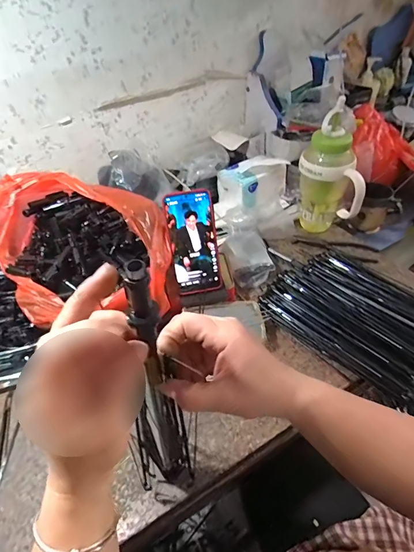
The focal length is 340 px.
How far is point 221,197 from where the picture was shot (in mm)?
835

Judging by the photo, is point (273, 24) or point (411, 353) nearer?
point (411, 353)

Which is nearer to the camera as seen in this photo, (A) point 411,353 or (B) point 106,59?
(A) point 411,353

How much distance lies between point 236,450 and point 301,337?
0.209 meters

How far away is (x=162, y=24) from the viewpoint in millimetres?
704

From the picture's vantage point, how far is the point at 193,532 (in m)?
1.019

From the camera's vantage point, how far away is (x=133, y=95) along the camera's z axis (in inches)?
29.84

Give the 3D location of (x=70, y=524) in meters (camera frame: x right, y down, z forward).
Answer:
(-0.086, 0.156, 0.216)

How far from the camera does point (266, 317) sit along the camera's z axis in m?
0.562

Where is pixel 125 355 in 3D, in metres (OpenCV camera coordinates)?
(-0.049, 0.048, 0.207)

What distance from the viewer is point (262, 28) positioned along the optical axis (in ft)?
2.763

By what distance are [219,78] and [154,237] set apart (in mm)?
529

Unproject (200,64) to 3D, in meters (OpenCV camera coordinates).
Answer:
(-0.016, -0.498, 0.806)

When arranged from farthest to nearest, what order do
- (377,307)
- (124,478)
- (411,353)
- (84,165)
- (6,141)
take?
(84,165) > (6,141) > (377,307) > (411,353) > (124,478)

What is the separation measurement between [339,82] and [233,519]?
4.170ft

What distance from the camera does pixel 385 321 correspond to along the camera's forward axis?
0.559 metres

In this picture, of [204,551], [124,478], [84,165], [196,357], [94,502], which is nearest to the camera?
[94,502]

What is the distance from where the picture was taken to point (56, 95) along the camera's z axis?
26.69 inches

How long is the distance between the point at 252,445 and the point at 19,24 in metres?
0.766

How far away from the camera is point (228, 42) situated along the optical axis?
814mm

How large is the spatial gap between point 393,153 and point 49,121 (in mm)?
812

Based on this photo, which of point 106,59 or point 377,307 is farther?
point 106,59

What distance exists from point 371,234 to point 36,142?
0.802m
